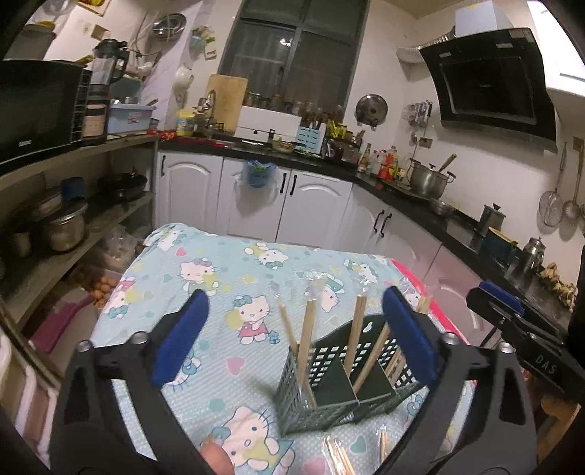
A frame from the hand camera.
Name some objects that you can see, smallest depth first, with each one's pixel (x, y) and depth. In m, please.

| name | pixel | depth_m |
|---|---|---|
| green plastic basket | [338, 404] | 0.167 |
| wooden chopstick | [304, 346] | 0.196 |
| wooden chopstick | [293, 344] | 0.205 |
| wooden chopstick | [356, 327] | 0.212 |
| wooden chopstick | [374, 353] | 0.226 |
| wooden chopstick | [423, 306] | 0.245 |
| light blue plastic bin | [123, 118] | 0.729 |
| stainless steel pot | [425, 181] | 1.050 |
| wooden cutting board | [230, 91] | 1.468 |
| round metal pot lid | [372, 109] | 1.645 |

